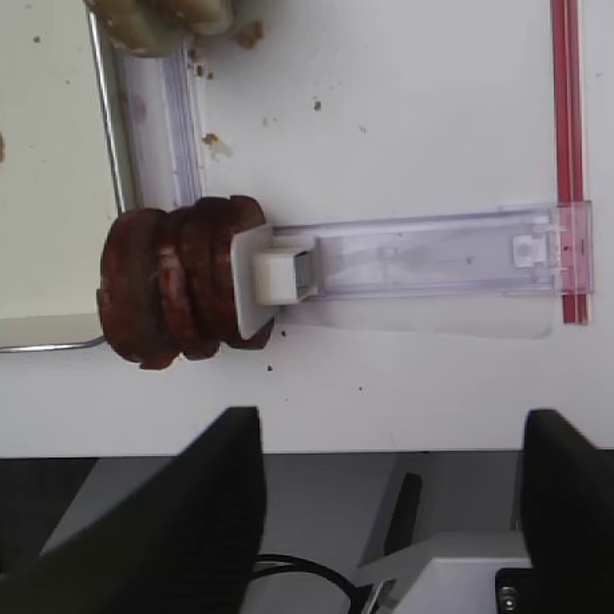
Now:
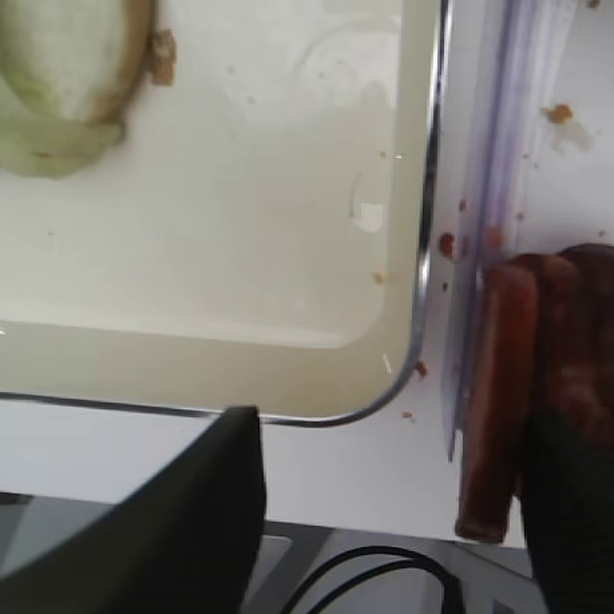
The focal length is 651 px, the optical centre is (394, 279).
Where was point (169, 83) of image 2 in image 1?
[2, 160]
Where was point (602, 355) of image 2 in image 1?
[181, 240]
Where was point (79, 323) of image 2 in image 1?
out of view
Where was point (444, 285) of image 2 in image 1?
hidden
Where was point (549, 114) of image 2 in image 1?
[204, 140]
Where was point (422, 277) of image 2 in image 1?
hidden
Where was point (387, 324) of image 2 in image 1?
hidden
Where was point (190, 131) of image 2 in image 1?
[16, 185]
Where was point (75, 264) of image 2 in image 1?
out of view
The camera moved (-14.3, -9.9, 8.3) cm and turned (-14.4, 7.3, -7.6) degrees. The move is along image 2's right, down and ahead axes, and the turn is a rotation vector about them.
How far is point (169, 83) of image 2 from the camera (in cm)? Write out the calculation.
Same point in image 1: (2, 160)
Lens distortion: small
Corrected for the turn = (2, 160) rotated by (14.4, -7.3, 7.6) degrees = (-134, -113)
Parallax in x = -134 - 169 = -303 px
Pixels from centre = -134 - 394 = -528 px
Depth = (focal length * move right - pixels from centre * move ahead) / parallax = (651 * (-14.3) - (-528) * 8.3) / (-303) = (-9309.3 - (-4382.4)) / (-303) = -4926.9 / (-303) = 16.3 cm
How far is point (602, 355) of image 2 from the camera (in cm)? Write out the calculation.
Same point in image 1: (181, 240)
Lens distortion: small
Corrected for the turn = (181, 240) rotated by (14.4, -7.3, 7.6) degrees = (89, 25)
Parallax in x = 89 - 602 = -513 px
Pixels from centre = 89 - 394 = -305 px
Depth = (focal length * move right - pixels from centre * move ahead) / parallax = (651 * (-14.3) - (-305) * 8.3) / (-513) = (-9309.3 - (-2531.5)) / (-513) = -6777.8 / (-513) = 13.2 cm
